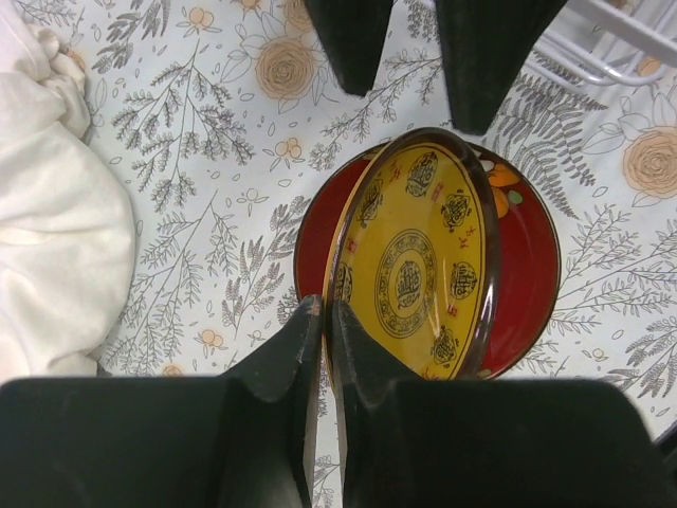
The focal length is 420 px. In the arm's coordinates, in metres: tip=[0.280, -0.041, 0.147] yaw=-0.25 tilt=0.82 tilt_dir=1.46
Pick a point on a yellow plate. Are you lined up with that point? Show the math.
Yellow plate: at (415, 259)
Going straight down, the gripper lands at: (326, 307)
Gap right in the picture ~ 0.035 m
Gap up in the picture ~ 0.013 m
Picture right, in the arm's axes = (cos(yaw), sin(yaw)) = (cos(-0.25), sin(-0.25)) = (0.969, -0.247)
Picture up, in the arm's axes = (-sin(yaw), cos(yaw)) = (0.247, 0.969)
Move = gap right * picture right + gap up * picture up = 0.035 * (0.969, -0.247) + 0.013 * (0.247, 0.969) = (0.037, 0.004) m
Target = tip + move = (0.280, -0.041) + (0.037, 0.004) = (0.317, -0.037) m
Length of the move = sqrt(0.037**2 + 0.004**2) = 0.037 m
Lined up (within 0.02 m)? 0.037 >= 0.02, so no
